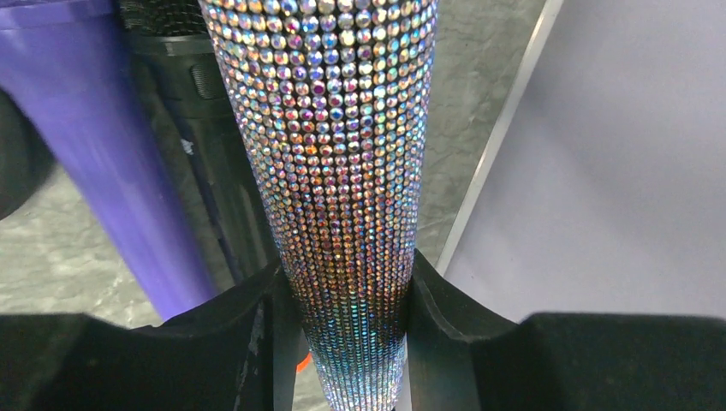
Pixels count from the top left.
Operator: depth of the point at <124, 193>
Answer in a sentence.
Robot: The camera is separated from the point at <124, 193> by 5.8 in.
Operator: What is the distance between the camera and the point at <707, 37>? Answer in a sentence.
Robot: Looking through the camera, the point at <707, 37> is about 5.9 in away.
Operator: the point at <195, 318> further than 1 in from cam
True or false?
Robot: True
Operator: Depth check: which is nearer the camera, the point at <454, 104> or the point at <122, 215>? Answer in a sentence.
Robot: Looking at the point at <454, 104> and the point at <122, 215>, the camera sits closer to the point at <122, 215>.
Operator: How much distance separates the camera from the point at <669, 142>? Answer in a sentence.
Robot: The point at <669, 142> appears at a camera distance of 6.4 in.
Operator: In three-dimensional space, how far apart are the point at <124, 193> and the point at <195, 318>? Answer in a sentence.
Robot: Measured point to point, the point at <124, 193> and the point at <195, 318> are 4.0 in apart.
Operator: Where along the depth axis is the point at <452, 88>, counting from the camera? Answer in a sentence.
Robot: The point at <452, 88> has a depth from the camera of 7.7 in.
